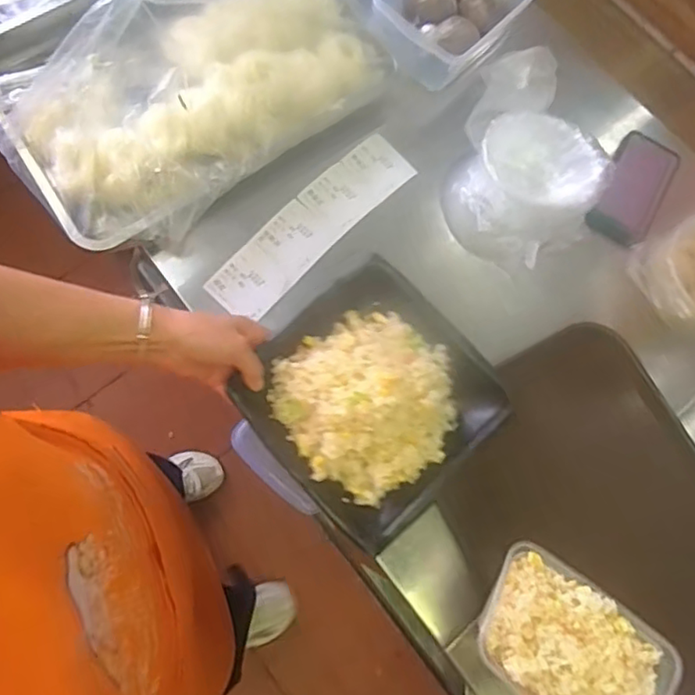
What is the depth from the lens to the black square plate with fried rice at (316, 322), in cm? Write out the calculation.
Opposite edges: (291, 322), (446, 477)
True size parallel to the image plane ≈ 21.1 cm
Size in pixels = √((446 - 291)² + (477 - 322)²) = 219 px
Focal length ≈ 620 px
Depth = focal length · true size / size in pixels = 620 · 21.1 / 219 = 59.7 cm
